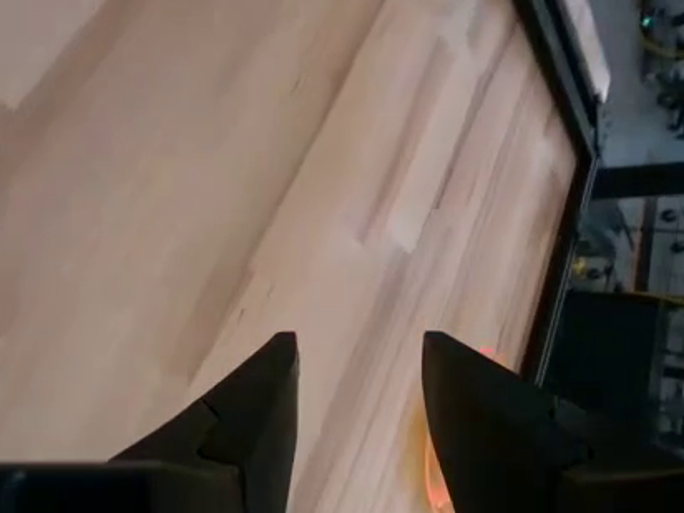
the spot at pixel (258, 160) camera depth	12.1 in
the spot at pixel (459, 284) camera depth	19.3 in
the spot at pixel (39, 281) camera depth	8.7 in
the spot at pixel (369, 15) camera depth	14.9 in
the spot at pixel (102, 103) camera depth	9.4 in
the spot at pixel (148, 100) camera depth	10.0 in
